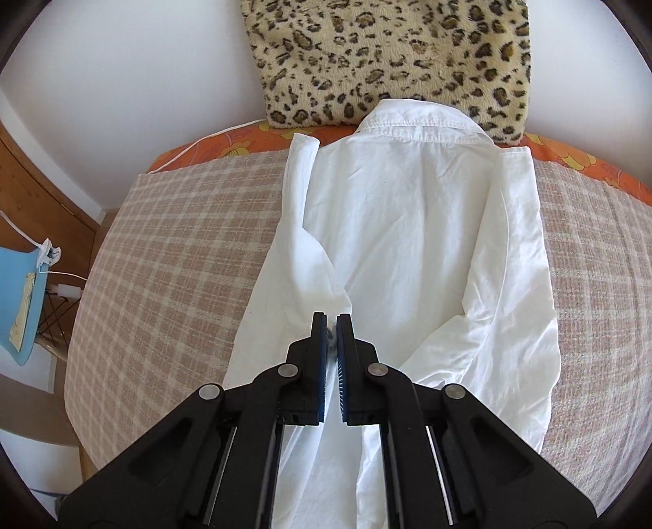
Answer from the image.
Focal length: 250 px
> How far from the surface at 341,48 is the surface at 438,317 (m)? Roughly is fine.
Best guess: 0.30 m.
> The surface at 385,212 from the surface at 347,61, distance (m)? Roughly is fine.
The distance is about 0.20 m.
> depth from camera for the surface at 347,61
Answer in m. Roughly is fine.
Somewhere near 0.24 m.
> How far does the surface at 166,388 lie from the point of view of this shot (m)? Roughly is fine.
Estimated at 0.19 m.
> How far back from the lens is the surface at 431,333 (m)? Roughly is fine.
0.16 m from the camera.
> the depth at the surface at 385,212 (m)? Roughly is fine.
It's roughly 0.21 m from the lens.
